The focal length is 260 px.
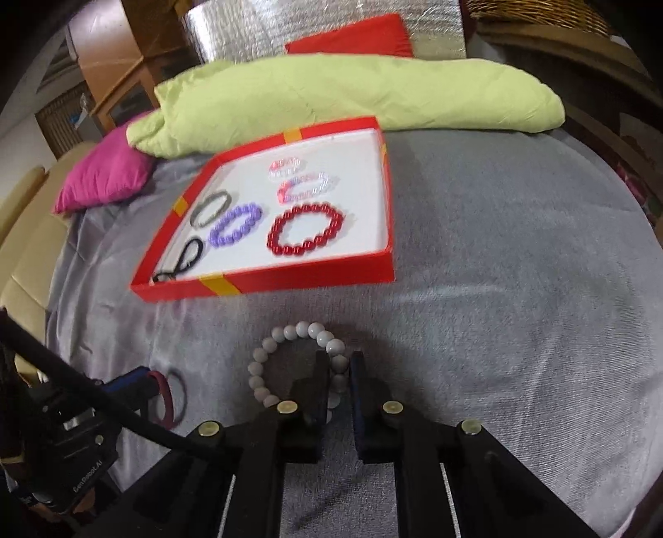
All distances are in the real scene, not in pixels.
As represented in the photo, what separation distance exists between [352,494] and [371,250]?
15.9cm

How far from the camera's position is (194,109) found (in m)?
0.317

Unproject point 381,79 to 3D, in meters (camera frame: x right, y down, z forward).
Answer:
(0.065, -0.301, 0.262)

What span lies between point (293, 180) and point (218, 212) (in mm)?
96

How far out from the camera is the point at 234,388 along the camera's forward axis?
15.1cm

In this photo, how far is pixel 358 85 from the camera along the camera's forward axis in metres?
0.274

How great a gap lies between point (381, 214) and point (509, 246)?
0.109m

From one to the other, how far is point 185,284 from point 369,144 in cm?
26.8

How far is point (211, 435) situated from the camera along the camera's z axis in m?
0.064

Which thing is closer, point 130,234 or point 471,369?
point 471,369

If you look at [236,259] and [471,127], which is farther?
[471,127]

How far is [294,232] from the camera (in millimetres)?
211

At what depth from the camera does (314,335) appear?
150mm

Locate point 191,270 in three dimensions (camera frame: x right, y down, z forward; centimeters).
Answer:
(-14.6, -2.2, 22.8)

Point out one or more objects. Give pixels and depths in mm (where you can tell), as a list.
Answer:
- grey cloth (517, 310): 134 mm
- white bead bracelet (290, 356)

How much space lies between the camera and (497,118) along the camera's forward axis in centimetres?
25.0

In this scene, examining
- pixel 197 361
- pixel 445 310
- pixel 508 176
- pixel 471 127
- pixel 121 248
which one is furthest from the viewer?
pixel 121 248

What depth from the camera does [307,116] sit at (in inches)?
12.64
